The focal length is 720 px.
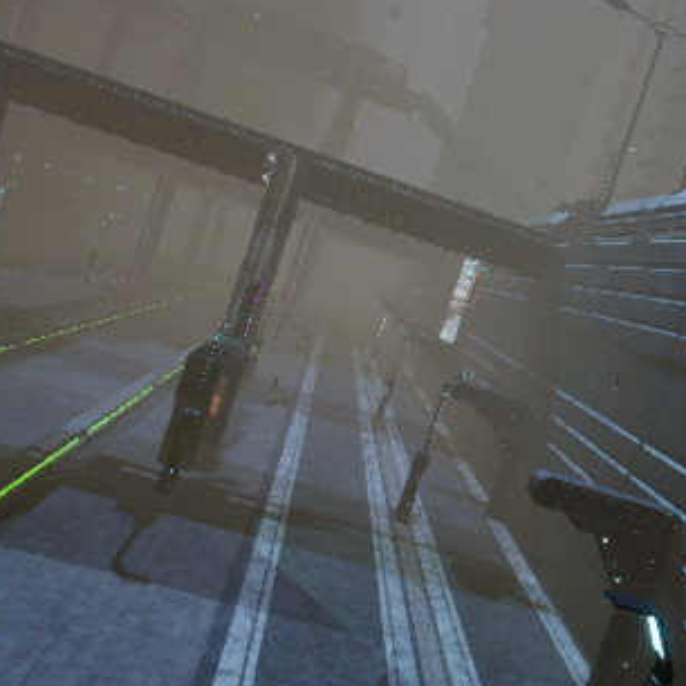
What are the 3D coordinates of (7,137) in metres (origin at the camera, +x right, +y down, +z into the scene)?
(-27.94, -17.72, 64.69)

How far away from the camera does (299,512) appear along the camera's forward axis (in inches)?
935

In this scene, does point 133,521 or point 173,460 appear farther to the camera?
point 173,460

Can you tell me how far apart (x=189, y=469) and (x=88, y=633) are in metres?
10.00

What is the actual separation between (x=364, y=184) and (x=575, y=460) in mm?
15463

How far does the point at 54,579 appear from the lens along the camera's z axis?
53.0 ft

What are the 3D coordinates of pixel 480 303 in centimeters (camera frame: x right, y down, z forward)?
(932, -267, 4642)

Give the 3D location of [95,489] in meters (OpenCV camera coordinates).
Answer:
(-6.58, 3.94, 21.08)

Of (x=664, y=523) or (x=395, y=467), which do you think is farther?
(x=395, y=467)

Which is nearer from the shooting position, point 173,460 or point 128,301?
point 173,460

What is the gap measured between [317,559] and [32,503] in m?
7.83

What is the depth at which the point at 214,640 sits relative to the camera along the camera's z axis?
1549cm

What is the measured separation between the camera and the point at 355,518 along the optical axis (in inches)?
968

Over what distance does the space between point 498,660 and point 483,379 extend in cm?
2304

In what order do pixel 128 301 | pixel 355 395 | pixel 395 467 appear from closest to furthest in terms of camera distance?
pixel 395 467 → pixel 355 395 → pixel 128 301

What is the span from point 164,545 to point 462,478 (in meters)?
18.1

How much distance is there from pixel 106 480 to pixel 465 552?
456 inches

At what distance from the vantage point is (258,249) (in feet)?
109

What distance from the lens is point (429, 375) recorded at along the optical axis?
188 ft

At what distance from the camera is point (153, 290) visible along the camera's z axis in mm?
68125

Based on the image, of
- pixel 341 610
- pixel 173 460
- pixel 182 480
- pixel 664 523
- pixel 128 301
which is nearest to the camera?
pixel 664 523

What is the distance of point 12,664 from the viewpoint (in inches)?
522

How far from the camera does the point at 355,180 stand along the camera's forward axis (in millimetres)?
31884
